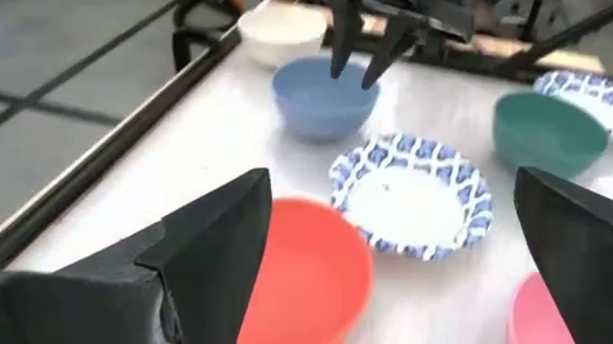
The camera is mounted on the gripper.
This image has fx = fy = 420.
In the wrist camera's frame, what's the left/right, up/down and forward/back translation from the patterned bowl at (409,190) to the pink bowl at (536,322)? Use inches.
3.6 in to the right, 3.6 in down and 6.4 in back
The patterned bowl at (409,190) doesn't move. Which way, right or left, does the orange bowl at (312,287) need to travel in the image to reach it?
Right
Camera directions only: what left/right, up/down and forward/back move takes the pink bowl at (536,322) to the blue bowl at (309,112)? Use inches.
8.6 in to the left, 7.4 in up and 6.4 in forward
If you start at the blue bowl at (309,112) and move toward the orange bowl at (312,287) in the picture, do you go down or up?
Down
Estimate the width of the patterned bowl at (409,190): is it below 10 in?
Yes
Assess: is the blue bowl at (309,112) narrow enough for a finger spread of 4 in?
No
